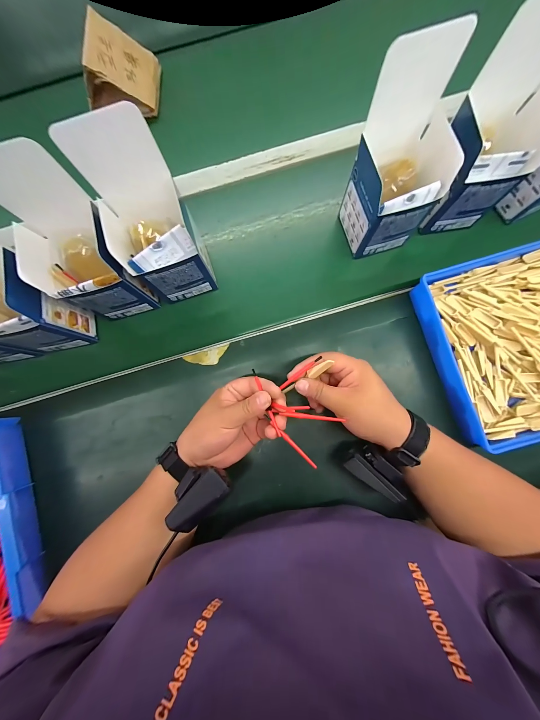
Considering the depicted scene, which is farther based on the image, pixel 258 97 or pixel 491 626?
pixel 258 97

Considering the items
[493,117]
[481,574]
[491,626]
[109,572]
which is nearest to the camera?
[491,626]

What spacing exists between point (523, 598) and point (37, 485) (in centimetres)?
52.8

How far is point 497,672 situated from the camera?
13.1 cm

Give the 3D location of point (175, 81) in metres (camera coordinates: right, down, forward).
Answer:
(-0.169, -0.498, 0.423)

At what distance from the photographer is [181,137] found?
0.468 m

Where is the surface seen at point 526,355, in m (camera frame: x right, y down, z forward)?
(0.330, -0.006, 0.303)

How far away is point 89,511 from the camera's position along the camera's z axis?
31.8cm

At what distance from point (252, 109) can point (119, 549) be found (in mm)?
797

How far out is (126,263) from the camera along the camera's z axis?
271 millimetres

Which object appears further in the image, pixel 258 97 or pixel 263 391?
pixel 258 97

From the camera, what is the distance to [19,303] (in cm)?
25.3

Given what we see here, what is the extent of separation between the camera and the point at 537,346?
0.297m

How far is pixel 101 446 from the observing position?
335mm

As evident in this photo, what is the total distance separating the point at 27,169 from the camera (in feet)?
0.855

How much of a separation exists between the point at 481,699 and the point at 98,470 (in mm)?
406

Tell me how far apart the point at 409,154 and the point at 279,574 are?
487 millimetres

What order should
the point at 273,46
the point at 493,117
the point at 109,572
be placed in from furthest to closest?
the point at 273,46 → the point at 493,117 → the point at 109,572

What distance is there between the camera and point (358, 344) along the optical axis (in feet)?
1.109

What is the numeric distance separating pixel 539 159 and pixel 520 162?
0.052ft

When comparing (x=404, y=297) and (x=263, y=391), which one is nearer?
(x=263, y=391)

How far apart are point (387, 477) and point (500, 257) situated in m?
0.325

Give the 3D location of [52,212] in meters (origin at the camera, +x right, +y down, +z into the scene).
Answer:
(-0.267, -0.181, 0.289)
